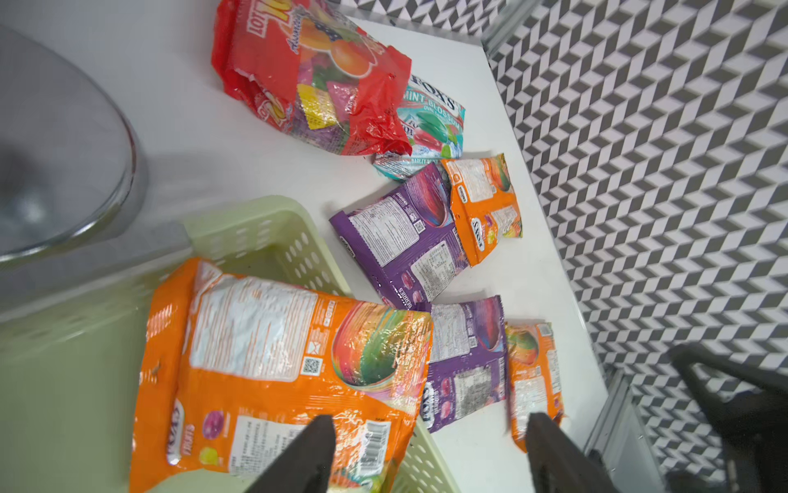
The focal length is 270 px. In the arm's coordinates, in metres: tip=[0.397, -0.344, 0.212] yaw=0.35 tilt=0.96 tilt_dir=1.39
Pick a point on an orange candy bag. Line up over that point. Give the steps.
Orange candy bag: pixel (277, 362)
Going straight down, the gripper lands at: (314, 391)
Gap right in the image ≈ -0.024 m
Gap up in the image ≈ 0.017 m
Image right, in the arm's axes = (cos(yaw), sin(yaw)) = (cos(0.35), sin(0.35)) = (0.939, 0.343)
Image up, in the arm's axes = (-sin(yaw), cos(yaw)) = (-0.343, 0.939)
Move = gap right × image right + gap up × image up = -0.024 × (0.939, 0.343) + 0.017 × (-0.343, 0.939) = (-0.028, 0.008) m
New position = tip + move = (0.397, -0.344) + (-0.028, 0.008) = (0.369, -0.336) m
Distance to move = √((-0.028)² + 0.008²) = 0.029 m
Lined up already (within 0.02 m)? 0.029 ≥ 0.02, so no
